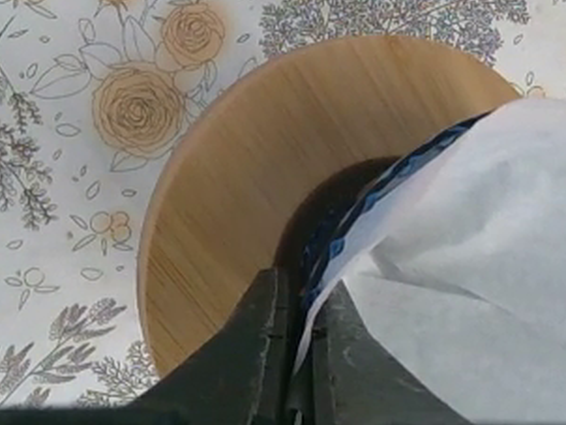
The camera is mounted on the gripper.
| the spot at pixel (145, 49) depth estimate | 32 centimetres |
| less depth (the spot at pixel (443, 263) vs the spot at pixel (55, 42)) | The spot at pixel (443, 263) |
| range to the spot at pixel (145, 17) | 32 centimetres |
| depth gap the spot at pixel (109, 4) vs the spot at pixel (295, 306) | 19 centimetres |
| the spot at pixel (27, 381) distance from lens | 32 centimetres |
